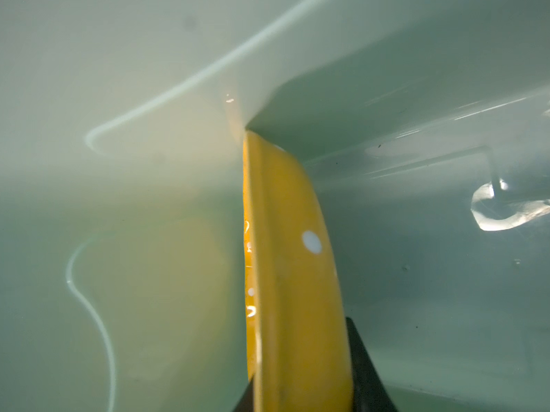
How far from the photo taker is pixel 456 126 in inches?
5.63

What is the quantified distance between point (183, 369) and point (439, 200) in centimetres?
17.5

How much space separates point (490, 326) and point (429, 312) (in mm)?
38

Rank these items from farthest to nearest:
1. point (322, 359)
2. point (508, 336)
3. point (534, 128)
point (508, 336) > point (534, 128) > point (322, 359)

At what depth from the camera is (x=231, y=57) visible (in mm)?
63

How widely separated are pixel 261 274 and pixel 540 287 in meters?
0.187

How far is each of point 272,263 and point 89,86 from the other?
67 millimetres

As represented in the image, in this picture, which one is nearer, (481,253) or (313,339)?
(313,339)

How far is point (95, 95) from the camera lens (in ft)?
0.235

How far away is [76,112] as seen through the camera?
7.8cm

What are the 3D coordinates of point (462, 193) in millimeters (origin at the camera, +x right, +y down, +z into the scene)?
(132, -8, 146)

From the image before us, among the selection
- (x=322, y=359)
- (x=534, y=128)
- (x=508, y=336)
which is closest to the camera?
(x=322, y=359)

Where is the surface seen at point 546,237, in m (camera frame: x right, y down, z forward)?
(0.169, 0.019, 0.124)

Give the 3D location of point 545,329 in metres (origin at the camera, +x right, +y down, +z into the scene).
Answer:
(0.174, 0.075, 0.129)

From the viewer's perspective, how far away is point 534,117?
0.119 meters

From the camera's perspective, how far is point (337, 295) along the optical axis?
2.91 inches

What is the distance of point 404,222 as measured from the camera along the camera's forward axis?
0.172 meters

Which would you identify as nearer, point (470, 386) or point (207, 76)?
point (207, 76)

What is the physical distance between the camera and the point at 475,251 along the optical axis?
5.76 inches

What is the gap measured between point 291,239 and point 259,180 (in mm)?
20

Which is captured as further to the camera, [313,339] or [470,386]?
[470,386]

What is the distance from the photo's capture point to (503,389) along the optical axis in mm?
145
